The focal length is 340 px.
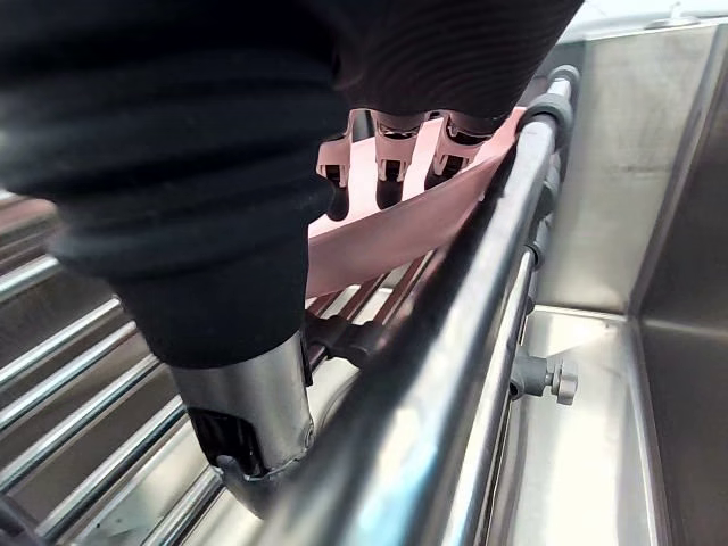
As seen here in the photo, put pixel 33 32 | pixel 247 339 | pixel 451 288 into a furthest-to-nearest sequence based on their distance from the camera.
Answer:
pixel 451 288 → pixel 247 339 → pixel 33 32

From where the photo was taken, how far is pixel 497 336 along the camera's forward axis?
8.7cm

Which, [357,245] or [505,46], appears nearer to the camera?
[505,46]

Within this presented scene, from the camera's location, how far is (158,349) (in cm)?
6.1

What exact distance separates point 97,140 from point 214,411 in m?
0.050

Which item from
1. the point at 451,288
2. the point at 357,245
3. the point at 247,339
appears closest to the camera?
the point at 247,339

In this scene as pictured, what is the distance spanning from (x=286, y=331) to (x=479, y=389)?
4.4 cm

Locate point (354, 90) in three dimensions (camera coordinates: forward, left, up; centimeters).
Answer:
(7.5, 0.0, 4.3)

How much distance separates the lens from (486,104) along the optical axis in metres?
0.086

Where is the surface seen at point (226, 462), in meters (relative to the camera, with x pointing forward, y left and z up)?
(0.073, 0.027, -0.038)

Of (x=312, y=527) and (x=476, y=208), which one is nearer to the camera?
(x=312, y=527)

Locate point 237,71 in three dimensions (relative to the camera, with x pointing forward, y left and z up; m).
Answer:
(0.044, 0.015, 0.027)

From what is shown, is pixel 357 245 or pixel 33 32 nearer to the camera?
pixel 33 32

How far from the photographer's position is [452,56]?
0.068 metres

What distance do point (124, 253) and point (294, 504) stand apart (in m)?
0.041

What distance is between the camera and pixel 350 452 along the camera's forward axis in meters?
0.060

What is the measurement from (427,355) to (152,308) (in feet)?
0.169

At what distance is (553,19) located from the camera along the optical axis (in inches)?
2.40

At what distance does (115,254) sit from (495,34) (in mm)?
74

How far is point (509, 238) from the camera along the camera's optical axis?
0.106m

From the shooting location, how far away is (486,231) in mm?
107

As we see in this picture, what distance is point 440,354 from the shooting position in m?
0.072

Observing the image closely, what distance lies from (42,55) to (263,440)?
69 millimetres
